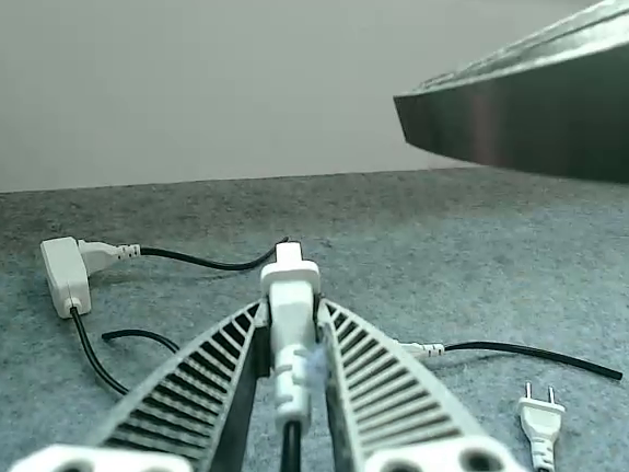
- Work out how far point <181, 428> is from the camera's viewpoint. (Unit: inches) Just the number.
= 3.4
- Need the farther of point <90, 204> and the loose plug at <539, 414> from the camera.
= point <90, 204>
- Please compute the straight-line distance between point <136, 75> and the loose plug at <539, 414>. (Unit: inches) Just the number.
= 15.4
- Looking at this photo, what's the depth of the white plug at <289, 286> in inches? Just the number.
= 5.4
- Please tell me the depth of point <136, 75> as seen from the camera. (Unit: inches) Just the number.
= 16.5
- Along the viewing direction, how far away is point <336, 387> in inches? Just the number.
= 3.9
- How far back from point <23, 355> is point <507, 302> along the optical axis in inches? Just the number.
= 3.7
